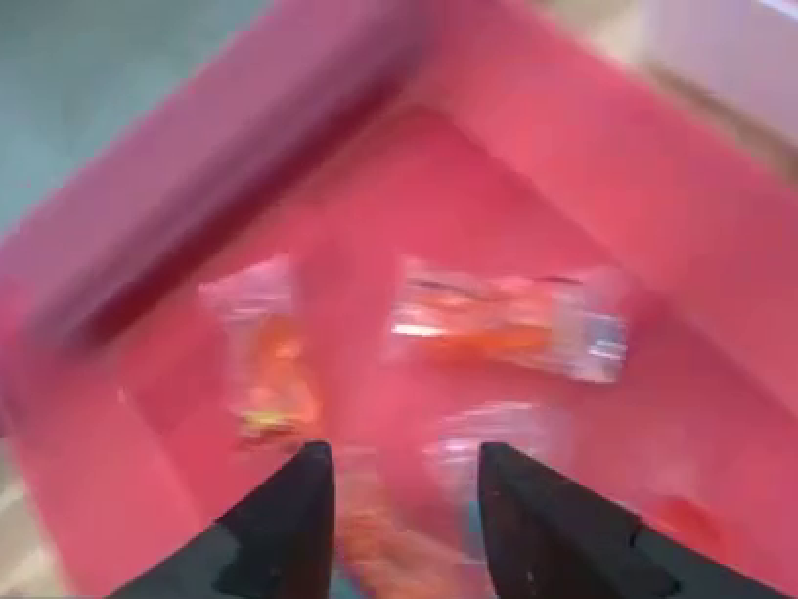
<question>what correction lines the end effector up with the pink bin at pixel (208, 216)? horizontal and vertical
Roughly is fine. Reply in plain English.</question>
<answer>Move 0.06 metres left and 0.02 metres up to align with the pink bin at pixel (208, 216).</answer>
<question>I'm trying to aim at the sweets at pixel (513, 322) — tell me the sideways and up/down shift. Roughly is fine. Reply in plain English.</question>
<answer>Adjust 0.04 metres right and 0.00 metres up.</answer>
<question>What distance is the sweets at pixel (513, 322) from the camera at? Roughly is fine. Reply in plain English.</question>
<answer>That's 0.19 metres.</answer>
